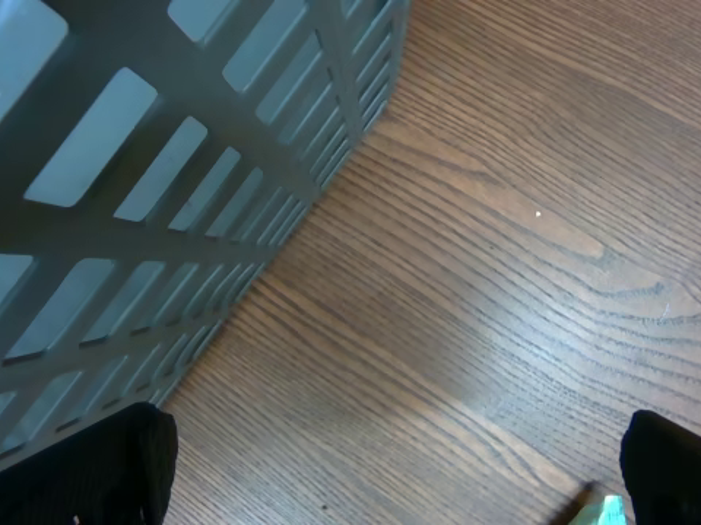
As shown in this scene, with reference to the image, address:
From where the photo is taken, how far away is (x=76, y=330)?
0.129m

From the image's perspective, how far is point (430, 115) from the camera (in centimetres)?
28.7

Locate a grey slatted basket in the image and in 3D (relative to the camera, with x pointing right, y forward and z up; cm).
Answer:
(114, 175), at (-5.0, 10.7, 1.9)

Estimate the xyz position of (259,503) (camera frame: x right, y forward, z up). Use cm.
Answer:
(-5.4, 28.8, -14.4)

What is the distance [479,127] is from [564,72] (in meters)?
0.062

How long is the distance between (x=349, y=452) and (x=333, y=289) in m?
0.097

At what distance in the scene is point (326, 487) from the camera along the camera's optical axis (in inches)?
11.11

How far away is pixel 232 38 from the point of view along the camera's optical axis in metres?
0.111

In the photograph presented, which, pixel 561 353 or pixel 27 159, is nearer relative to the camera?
pixel 27 159

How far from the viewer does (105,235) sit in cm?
12.0

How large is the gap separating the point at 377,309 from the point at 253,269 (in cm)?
7.6

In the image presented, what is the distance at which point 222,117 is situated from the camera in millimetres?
130

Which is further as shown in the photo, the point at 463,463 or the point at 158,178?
the point at 463,463

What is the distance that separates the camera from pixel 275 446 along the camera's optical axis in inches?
11.35

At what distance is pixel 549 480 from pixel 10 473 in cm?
27.1

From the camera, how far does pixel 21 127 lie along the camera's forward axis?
0.259 feet

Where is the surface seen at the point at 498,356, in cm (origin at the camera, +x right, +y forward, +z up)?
(8.7, 27.2, -5.5)
